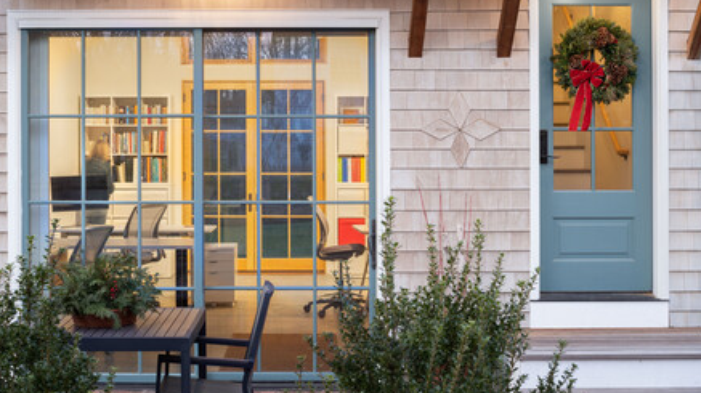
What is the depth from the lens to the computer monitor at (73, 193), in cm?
533.6
